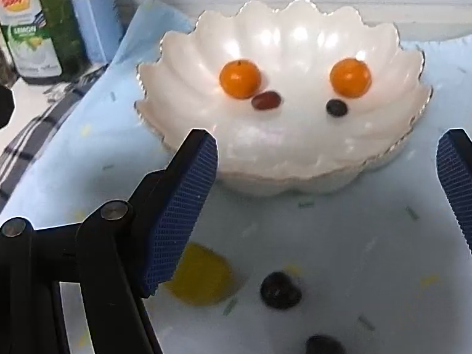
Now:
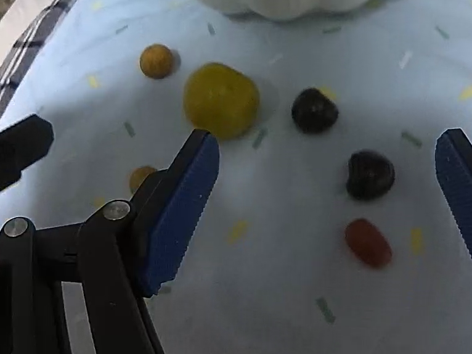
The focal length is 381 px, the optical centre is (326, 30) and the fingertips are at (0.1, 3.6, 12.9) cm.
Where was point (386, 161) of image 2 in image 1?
[339, 346]
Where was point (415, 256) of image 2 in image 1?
out of view
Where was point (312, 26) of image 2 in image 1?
[289, 199]
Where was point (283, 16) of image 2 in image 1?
[260, 194]
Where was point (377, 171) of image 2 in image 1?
out of view
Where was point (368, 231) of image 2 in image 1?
out of view
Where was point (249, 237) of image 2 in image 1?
out of view
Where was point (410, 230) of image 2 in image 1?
out of view
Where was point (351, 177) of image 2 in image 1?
out of view
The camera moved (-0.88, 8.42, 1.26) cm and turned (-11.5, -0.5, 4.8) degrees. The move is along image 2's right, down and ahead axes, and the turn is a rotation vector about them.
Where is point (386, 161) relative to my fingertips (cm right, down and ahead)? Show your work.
Match in image 1: (339, 346)
Lens distortion: too large to triangulate
Estimated depth: about 19.7 cm
Right of the camera: about 3.2 cm
Down from the camera: about 7.2 cm
From the fingertips = (right, down, depth) - fingertips = (3.2, 7.2, 19.7) - (0.1, 3.6, 12.9) = (3.1, 3.6, 6.8) cm
Between the fingers? no
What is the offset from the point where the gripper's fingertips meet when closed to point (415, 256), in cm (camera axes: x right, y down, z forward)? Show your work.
Match in image 1: out of view, so can't triangulate
Estimated depth: about 16.7 cm
Right of the camera: about 4.6 cm
Down from the camera: about 11.6 cm
From the fingertips = (right, down, depth) - fingertips = (4.6, 11.6, 16.7) - (0.1, 3.6, 12.9) = (4.5, 8.0, 3.8) cm
Between the fingers? no
